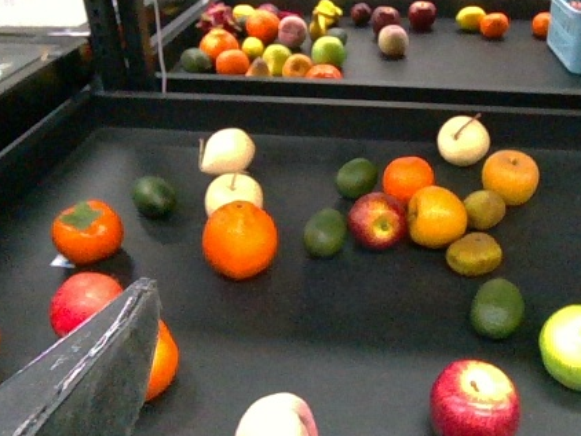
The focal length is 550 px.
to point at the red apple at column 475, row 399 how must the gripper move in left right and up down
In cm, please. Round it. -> 12 centimeters right and 35 centimeters down
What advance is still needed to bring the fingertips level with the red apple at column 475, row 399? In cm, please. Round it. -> about 25 centimeters
